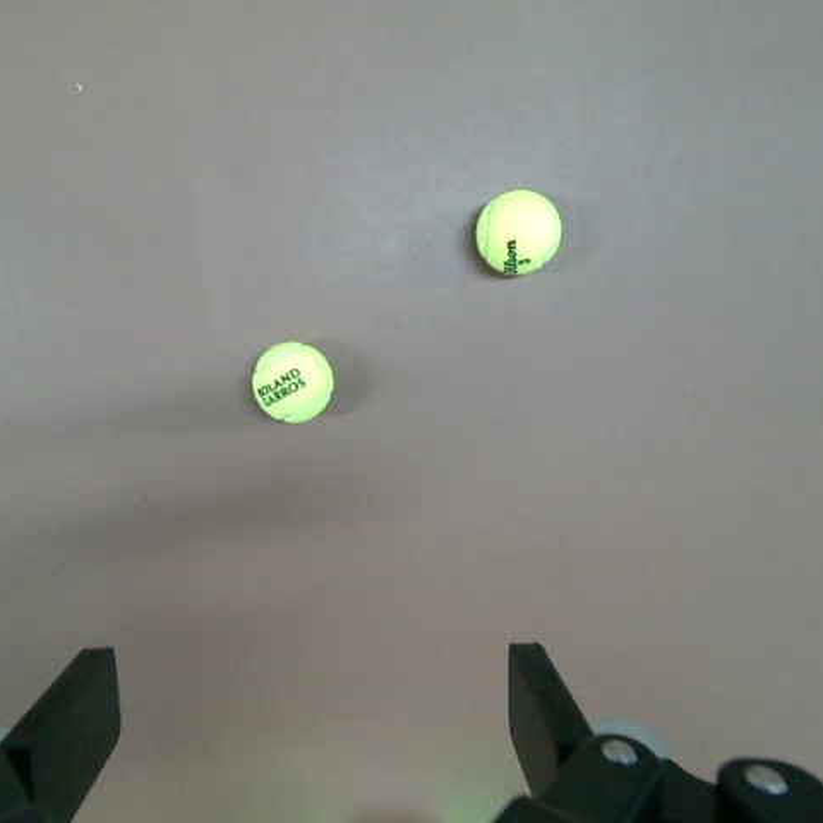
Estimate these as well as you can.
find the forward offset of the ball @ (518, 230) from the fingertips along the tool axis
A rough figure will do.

38 cm.

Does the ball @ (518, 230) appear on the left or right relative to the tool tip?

Right.

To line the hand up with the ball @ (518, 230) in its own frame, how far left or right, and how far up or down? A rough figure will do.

Right by 14 cm / up by 16 cm.

